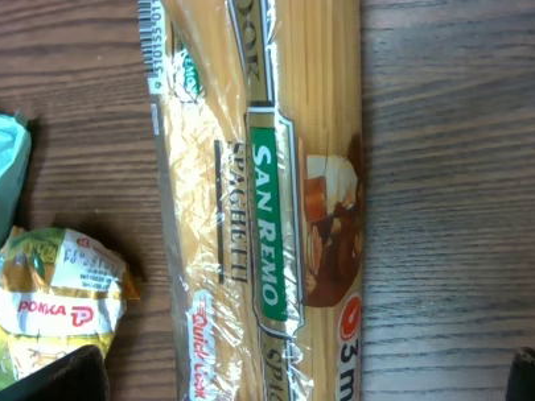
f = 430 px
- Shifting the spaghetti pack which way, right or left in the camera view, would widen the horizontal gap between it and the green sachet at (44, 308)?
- Right
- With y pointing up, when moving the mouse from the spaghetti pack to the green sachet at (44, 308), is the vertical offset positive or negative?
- Negative
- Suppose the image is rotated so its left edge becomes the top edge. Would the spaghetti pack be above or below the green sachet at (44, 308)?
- Below
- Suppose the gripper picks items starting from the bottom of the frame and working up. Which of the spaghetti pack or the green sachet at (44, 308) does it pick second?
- The spaghetti pack
